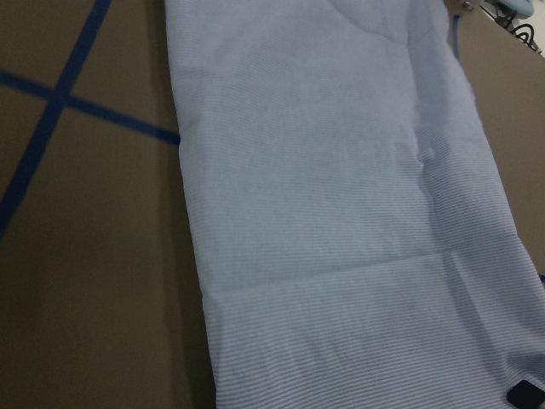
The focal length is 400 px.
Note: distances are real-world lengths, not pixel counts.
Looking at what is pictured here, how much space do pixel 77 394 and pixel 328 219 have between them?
0.654ft

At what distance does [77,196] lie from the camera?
10.18 inches

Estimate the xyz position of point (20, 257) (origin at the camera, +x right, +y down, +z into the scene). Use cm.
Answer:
(-14.8, 3.0, 23.1)

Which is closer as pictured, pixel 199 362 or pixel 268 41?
pixel 199 362

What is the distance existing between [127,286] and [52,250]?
0.049 m

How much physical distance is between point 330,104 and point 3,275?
0.893 feet

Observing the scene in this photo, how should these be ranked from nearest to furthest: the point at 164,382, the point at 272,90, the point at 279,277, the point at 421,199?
1. the point at 164,382
2. the point at 279,277
3. the point at 272,90
4. the point at 421,199

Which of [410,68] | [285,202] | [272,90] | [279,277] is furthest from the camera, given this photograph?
[410,68]

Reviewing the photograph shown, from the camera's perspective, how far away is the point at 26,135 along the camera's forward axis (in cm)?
25.4

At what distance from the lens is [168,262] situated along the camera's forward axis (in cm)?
26.8

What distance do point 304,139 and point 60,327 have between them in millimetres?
217

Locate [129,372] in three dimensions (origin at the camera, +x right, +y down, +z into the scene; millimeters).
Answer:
(-86, 100, 238)

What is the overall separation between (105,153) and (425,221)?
26.5 centimetres

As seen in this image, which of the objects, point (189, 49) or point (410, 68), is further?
point (410, 68)

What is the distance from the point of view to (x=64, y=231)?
0.246m

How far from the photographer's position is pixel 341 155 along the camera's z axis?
1.096ft

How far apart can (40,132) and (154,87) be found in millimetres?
88

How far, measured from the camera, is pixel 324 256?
292 mm

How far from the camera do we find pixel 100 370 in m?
0.232

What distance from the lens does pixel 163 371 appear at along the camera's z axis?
0.246 metres

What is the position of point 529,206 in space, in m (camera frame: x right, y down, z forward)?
(0.331, 0.000, 0.511)

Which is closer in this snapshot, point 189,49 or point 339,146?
point 189,49

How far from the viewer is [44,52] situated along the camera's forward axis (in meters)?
0.278
